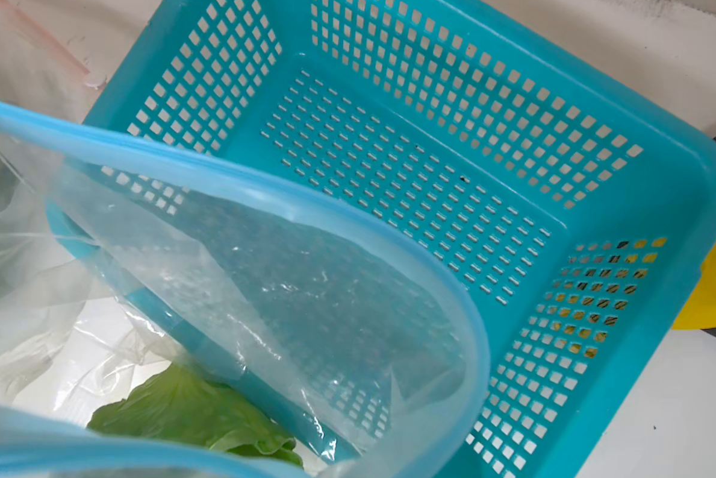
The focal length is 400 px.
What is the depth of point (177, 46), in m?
0.277
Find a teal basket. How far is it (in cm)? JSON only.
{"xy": [314, 63], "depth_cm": 36.4}
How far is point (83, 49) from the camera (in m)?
0.396
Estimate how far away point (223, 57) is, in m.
0.317
